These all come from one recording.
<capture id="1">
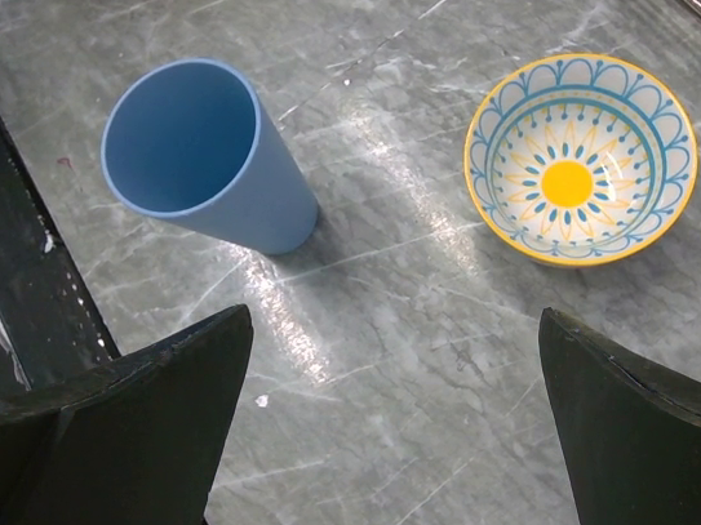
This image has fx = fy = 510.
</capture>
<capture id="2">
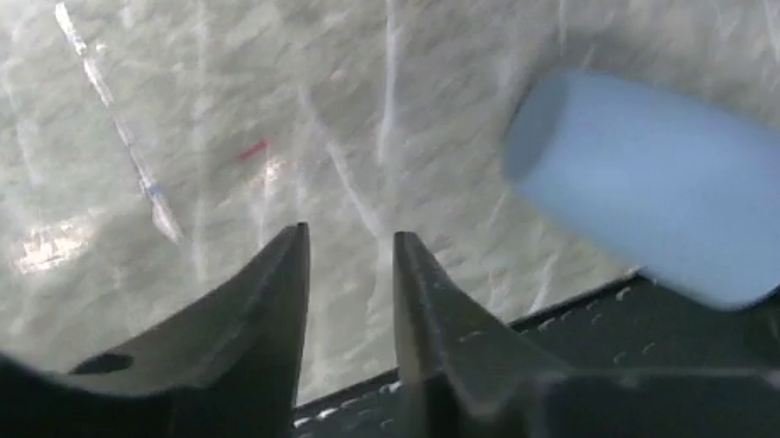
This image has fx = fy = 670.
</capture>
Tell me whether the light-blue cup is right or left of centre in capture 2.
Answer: right
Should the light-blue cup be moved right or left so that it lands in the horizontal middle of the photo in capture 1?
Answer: right
